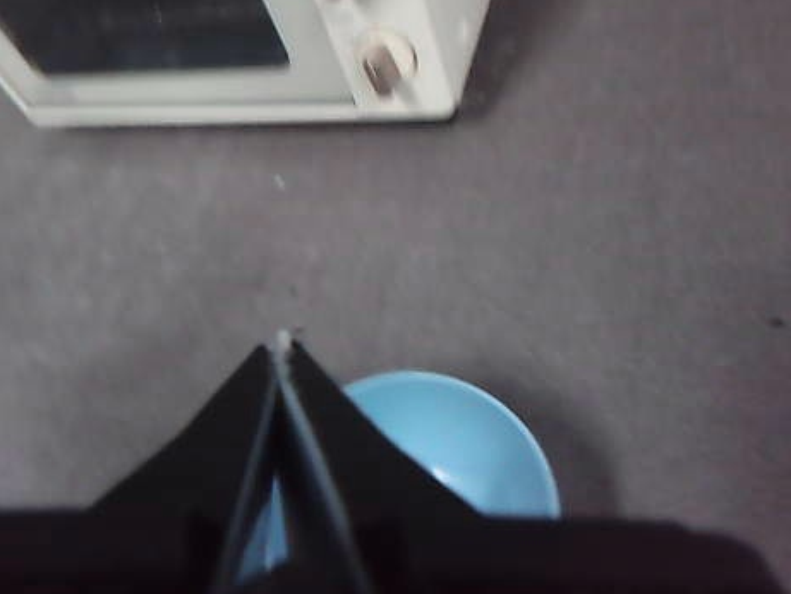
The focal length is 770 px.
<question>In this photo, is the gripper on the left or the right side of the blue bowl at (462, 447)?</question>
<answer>left</answer>
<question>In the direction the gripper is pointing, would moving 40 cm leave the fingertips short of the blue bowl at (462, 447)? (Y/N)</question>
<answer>N</answer>
